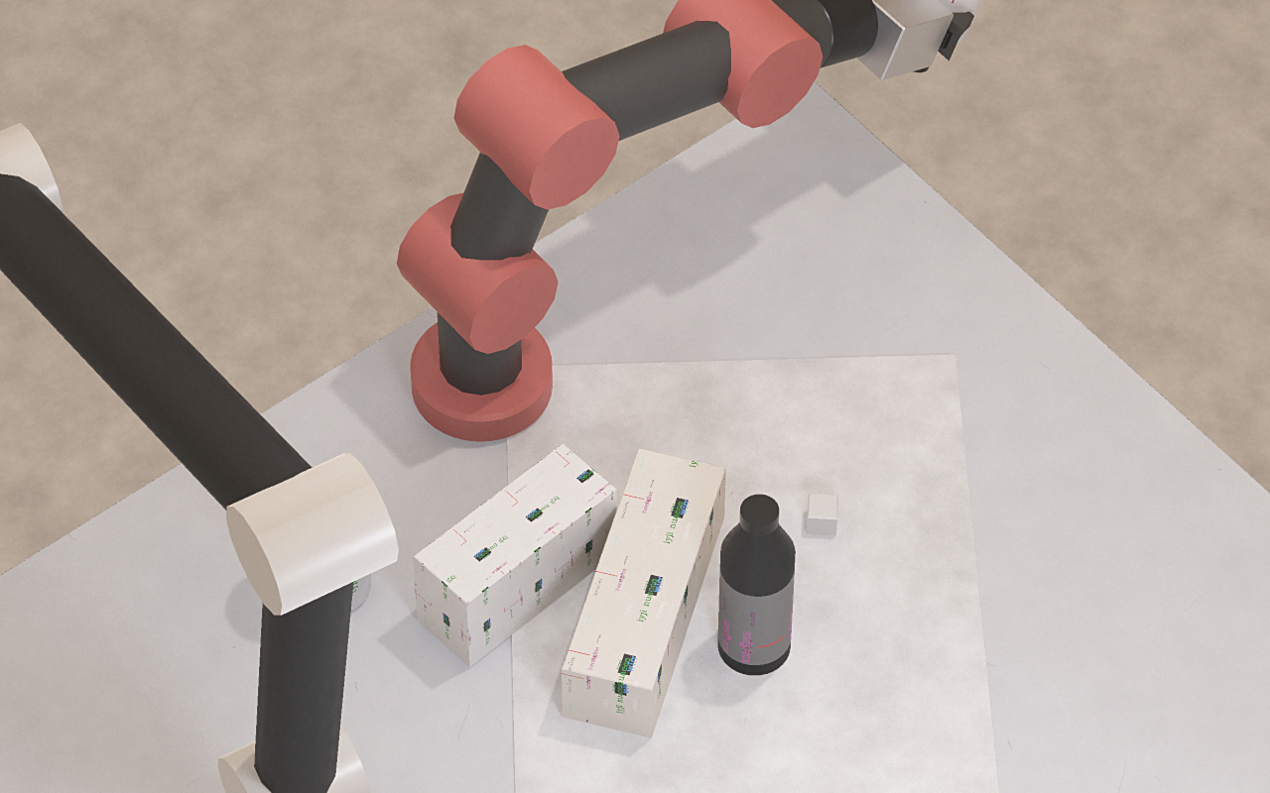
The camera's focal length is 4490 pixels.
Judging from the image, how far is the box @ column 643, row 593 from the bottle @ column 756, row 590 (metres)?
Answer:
0.10 m
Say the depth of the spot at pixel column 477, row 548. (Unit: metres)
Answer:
3.50 m
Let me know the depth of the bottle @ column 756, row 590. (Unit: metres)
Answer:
3.44 m
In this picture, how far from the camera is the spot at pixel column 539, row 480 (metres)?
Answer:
3.54 m
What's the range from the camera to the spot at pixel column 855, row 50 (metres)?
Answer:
3.67 m
